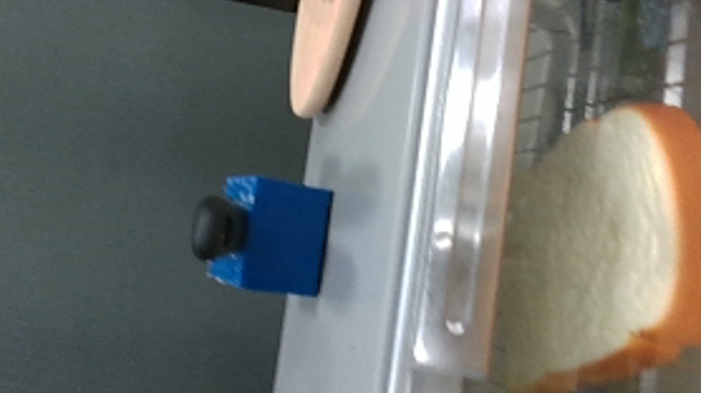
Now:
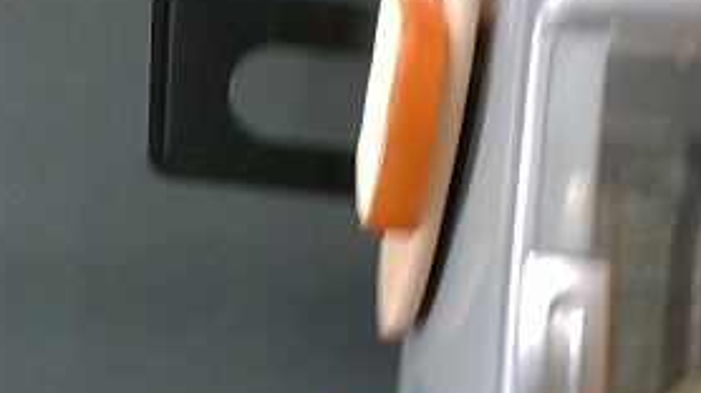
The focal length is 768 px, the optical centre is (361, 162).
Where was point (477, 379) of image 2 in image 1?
[402, 84]
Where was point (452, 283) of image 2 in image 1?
[374, 35]
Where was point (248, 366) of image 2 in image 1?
[143, 198]
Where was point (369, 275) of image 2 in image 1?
[268, 114]
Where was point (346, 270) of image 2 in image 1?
[246, 107]
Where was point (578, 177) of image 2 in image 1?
out of view
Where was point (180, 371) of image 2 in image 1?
[72, 200]
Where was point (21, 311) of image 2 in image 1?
out of view
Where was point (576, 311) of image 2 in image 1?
out of view
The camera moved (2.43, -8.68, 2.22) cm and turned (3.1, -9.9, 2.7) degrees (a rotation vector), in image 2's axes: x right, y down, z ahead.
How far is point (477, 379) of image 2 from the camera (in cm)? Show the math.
In image 1: (402, 84)
Lens distortion: small
With the camera's turn undone = (402, 84) rotated by (-3.1, 9.9, -2.7) degrees = (534, 119)
Parallax in y = 119 − 379 = -260 px
Pixels from centre = 119 − 162 = -43 px
Depth = (focal length × move down − pixels from centre × move ahead) ÷ parallax = (768 × (-8.68) − (-43) × 2.22) ÷ (-260) = (-6666.24 − (-95.46)) ÷ (-260) = -6570.78 ÷ (-260) = 25.3 cm
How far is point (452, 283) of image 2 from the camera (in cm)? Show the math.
In image 1: (374, 35)
Lens distortion: small
With the camera's turn undone = (374, 35) rotated by (-3.1, 9.9, -2.7) degrees = (503, 72)
Parallax in y = 72 − 283 = -211 px
Pixels from centre = 72 − 162 = -90 px
Depth = (focal length × move down − pixels from centre × move ahead) ÷ parallax = (768 × (-8.68) − (-90) × 2.22) ÷ (-211) = (-6666.24 − (-199.8)) ÷ (-211) = -6466.44 ÷ (-211) = 30.6 cm
